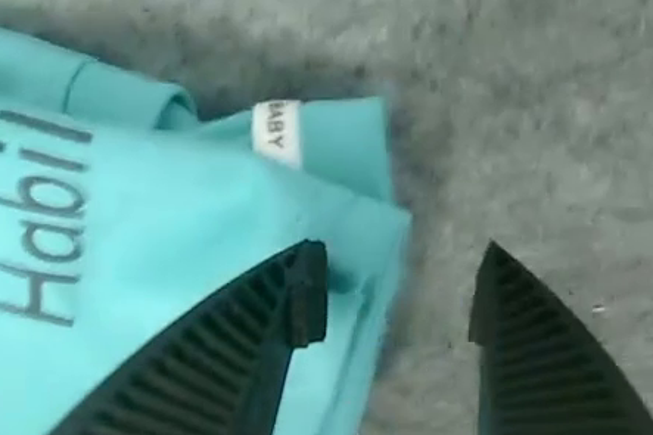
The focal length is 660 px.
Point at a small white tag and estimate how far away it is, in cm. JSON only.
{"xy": [271, 129], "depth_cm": 14.2}
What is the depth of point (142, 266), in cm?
14.5
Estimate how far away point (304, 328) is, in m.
0.120
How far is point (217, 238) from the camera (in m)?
0.138
